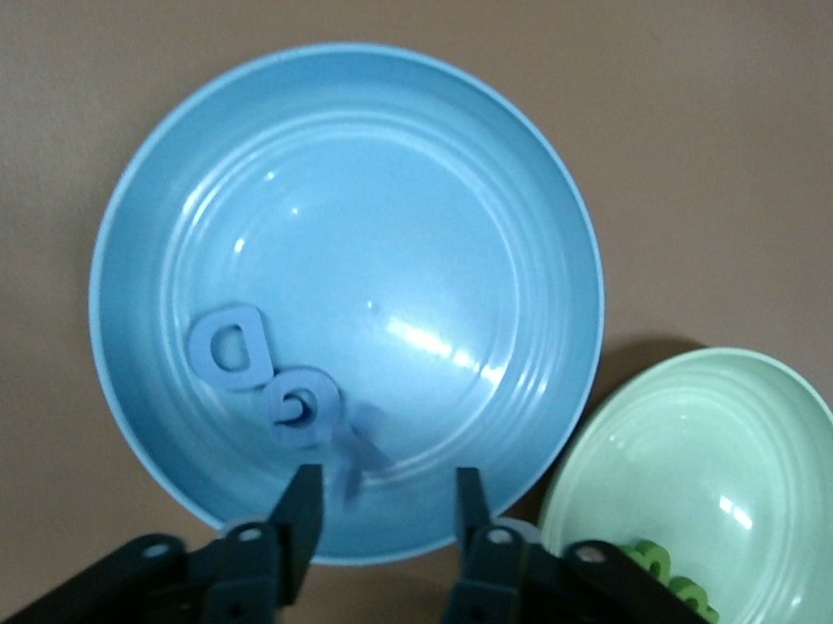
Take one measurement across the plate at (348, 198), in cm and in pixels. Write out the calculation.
Actual span: about 19.4 cm
Edge pixels: (104, 218), (590, 382)
Span in pixels = sqrt((590 - 104)^2 + (382 - 218)^2) = 513 px
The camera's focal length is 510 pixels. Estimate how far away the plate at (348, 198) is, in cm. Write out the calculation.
Distance = focal length * actual span / span in pixels = 510 * 19.4 / 513 = 19.3 cm
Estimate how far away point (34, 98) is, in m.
0.18
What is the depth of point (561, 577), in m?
0.11
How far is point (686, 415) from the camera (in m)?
0.26
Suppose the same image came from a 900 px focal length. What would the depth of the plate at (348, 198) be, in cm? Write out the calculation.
Distance = focal length * actual span / span in pixels = 900 * 19.4 / 513 = 34.0 cm
